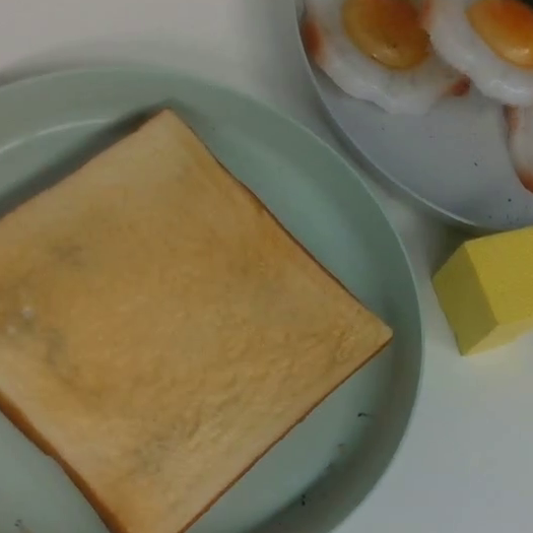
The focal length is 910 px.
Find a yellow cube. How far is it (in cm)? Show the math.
Position in the image: (498, 282)
Endpoints: (477, 237), (520, 335)
Size in the image = sqrt((520 - 477)**2 + (335 - 237)**2) = 107 px
True size ~ 4.0 cm
Depth = focal length * true size / size in the image = 910 * 4.0 / 107 = 34.0 cm
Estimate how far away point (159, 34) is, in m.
0.365
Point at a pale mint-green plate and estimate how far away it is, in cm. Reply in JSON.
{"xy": [20, 135], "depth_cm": 32.4}
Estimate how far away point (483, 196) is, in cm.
38.6
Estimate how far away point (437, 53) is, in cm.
39.4
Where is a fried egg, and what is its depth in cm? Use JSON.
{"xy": [369, 49], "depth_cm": 38.0}
